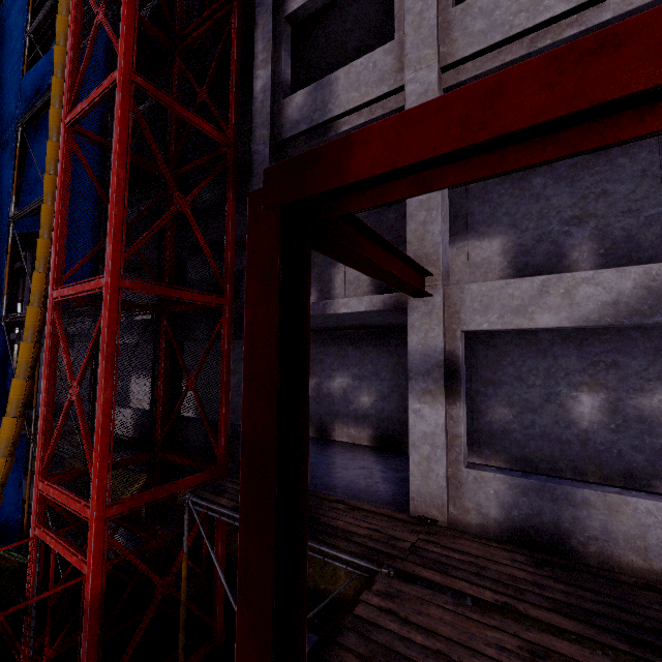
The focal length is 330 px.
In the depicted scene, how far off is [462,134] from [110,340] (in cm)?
624

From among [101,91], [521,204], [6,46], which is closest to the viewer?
[101,91]

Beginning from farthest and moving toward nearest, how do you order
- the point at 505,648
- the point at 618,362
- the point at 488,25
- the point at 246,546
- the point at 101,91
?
the point at 618,362
the point at 101,91
the point at 488,25
the point at 505,648
the point at 246,546

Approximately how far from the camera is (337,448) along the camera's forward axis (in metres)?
10.2

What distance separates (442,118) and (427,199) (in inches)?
171

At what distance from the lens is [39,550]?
681cm

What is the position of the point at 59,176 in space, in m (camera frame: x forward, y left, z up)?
(7.47, 6.13, 3.49)

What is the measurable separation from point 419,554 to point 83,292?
7399 millimetres

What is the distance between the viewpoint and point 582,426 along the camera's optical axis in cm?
768

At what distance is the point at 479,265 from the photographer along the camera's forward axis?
913 centimetres

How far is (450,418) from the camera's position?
5457 millimetres

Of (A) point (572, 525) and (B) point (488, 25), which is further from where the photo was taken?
(B) point (488, 25)

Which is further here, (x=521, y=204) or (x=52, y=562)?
(x=521, y=204)

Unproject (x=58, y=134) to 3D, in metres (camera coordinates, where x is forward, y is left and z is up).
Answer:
(9.83, 8.09, 5.82)

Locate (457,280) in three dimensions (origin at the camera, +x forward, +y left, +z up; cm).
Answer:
(941, -360, 143)

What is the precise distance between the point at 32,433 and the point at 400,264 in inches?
493

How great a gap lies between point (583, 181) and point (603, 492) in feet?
23.8

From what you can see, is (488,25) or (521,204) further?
(521,204)

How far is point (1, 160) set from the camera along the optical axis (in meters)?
14.3

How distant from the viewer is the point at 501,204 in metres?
8.95

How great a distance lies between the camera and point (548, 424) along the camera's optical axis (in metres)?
8.02

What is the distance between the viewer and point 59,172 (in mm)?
7484

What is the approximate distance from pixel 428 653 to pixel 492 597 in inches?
43.9
